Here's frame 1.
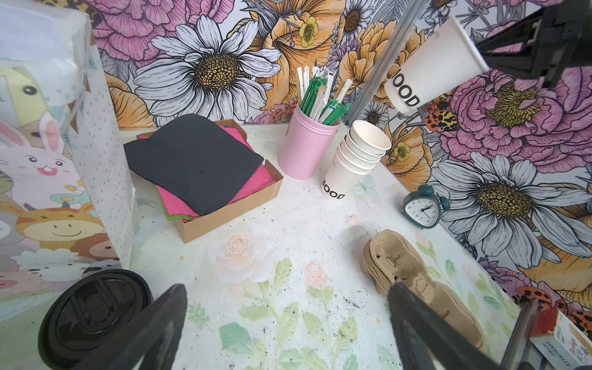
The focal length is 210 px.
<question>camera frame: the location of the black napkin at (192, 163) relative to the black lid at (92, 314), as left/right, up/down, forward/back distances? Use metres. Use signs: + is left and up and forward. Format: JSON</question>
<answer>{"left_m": -0.021, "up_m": 0.152, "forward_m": 0.168}</answer>
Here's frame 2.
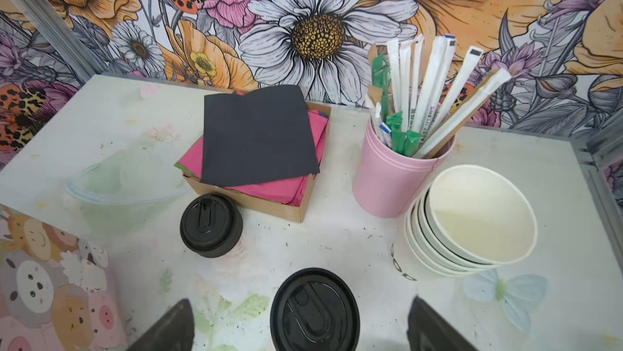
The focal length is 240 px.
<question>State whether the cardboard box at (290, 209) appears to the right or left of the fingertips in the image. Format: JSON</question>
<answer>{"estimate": "left"}</answer>
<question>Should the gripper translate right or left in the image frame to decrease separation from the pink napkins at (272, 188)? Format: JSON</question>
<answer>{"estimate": "left"}</answer>
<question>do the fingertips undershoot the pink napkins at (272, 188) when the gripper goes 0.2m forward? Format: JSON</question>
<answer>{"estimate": true}</answer>
